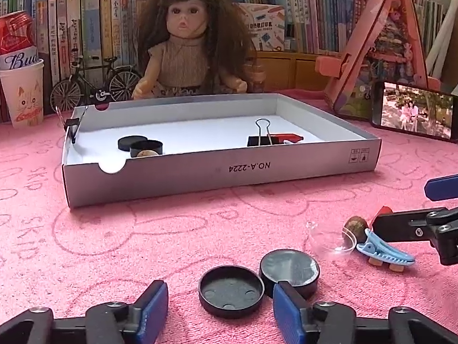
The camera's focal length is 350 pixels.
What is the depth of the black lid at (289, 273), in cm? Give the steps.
Real size ≈ 3.2 cm
Endpoints: (259, 272), (319, 275)
Apparent size = √((319 − 259)² + (275 − 272)²) = 60 px
Distance from the camera = focal length × real size ÷ apparent size = 350 × 3.2 ÷ 60 = 18.7 cm
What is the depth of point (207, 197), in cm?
27.3
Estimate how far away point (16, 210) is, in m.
0.24
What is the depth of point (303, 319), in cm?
10.2
